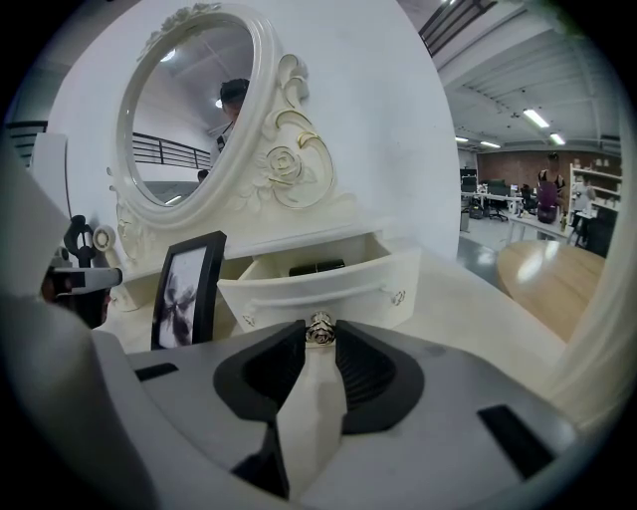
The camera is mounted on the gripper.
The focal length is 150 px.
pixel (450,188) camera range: 30 centimetres
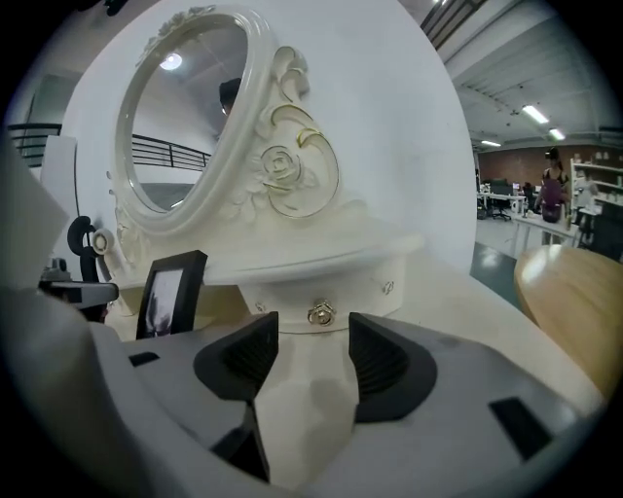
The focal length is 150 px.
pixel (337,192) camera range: 21 centimetres
